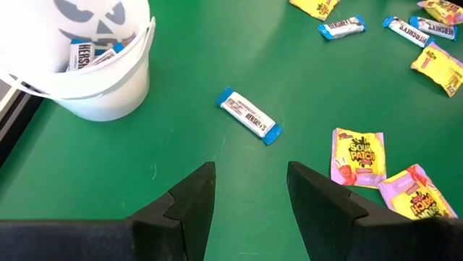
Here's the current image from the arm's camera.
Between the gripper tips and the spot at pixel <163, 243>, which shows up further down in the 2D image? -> The spot at pixel <163, 243>
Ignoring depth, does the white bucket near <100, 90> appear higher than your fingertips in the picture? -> Yes
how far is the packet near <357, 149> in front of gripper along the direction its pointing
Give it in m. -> 0.190 metres
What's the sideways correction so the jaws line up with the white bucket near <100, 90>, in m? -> Left 0.132 metres
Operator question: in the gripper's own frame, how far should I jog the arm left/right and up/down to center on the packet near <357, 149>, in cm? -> Right 15.6 centimetres, then down 7.3 centimetres
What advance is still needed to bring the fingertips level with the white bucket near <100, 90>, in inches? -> 4.6 inches
